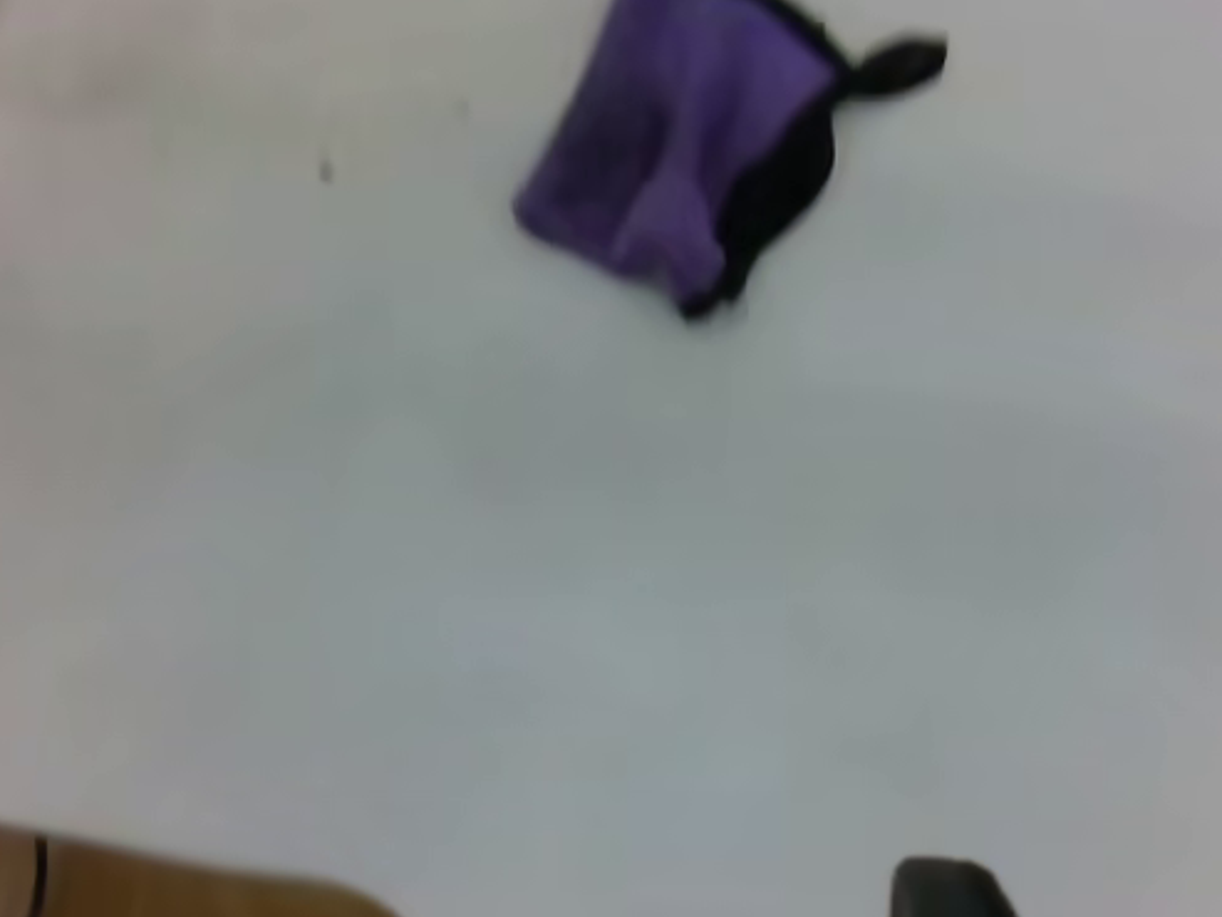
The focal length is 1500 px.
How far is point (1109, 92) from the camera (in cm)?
52.3
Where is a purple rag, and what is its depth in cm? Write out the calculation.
Location: (695, 142)
Opposite edges: (585, 69), (824, 183)
Size in pixels = √((824 - 585)² + (183 - 69)²) = 265 px
Physical size ≈ 9.3 cm
Depth = focal length × physical size / size in pixels = 1500 × 9.3 / 265 = 52.6 cm
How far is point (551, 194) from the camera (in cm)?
51.7
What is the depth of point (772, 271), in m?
0.51
